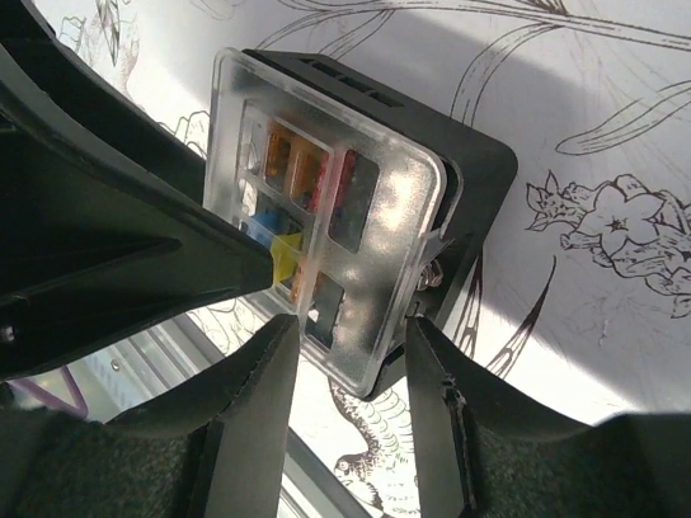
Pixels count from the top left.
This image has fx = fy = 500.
distance from camera to the point at (205, 324) ... 283 mm
closer to camera (the point at (650, 203) vs the point at (153, 302)) ... the point at (650, 203)
range delta the point at (141, 118) minus the point at (563, 159) ... 37 mm
point-to-point distance the point at (153, 302)–the point at (650, 203) ... 136 mm
the point at (116, 332) distance from viewpoint ... 139 mm
distance the point at (116, 332) to the point at (205, 324) ... 146 mm
